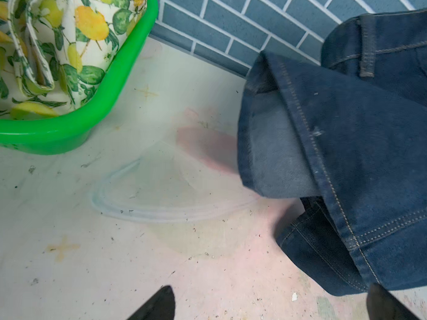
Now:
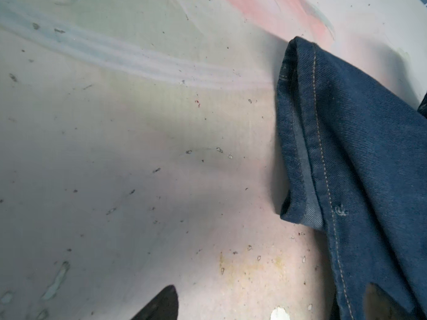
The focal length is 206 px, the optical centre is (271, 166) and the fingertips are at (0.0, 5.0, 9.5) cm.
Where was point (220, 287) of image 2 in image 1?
out of view
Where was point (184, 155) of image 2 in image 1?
[187, 260]
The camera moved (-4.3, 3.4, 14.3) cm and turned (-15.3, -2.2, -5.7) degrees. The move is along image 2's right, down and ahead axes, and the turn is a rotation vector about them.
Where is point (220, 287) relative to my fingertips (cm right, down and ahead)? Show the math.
Same point in image 1: out of view, so can't triangulate
Depth ≈ 13.6 cm
Right of the camera ≈ -3.4 cm
Down from the camera ≈ 7.5 cm
From the fingertips = (right, down, depth) − fingertips = (-3.4, 7.5, 13.6) − (0.0, 5.0, 9.5) = (-3.4, 2.5, 4.1) cm
If I closed now, would that point be between the fingertips? no
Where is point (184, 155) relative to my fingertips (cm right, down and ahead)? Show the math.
Same point in image 1: (187, 260)
Lens distortion: small, but non-square pixels can throw off triangulation
Depth ≈ 13.6 cm
Right of the camera = (x − centre x) × depth ÷ focal length = (184 − 271) × 13.6 ÷ 206 = -5.7 cm
Down from the camera = (y − centre y) × depth ÷ focal length = (155 − 166) × 13.6 ÷ 206 = -0.7 cm
From the fingertips = (right, down, depth) − fingertips = (-5.7, -0.7, 13.6) − (0.0, 5.0, 9.5) = (-5.7, -5.7, 4.1) cm
If I closed now, would that point be between the fingertips? no
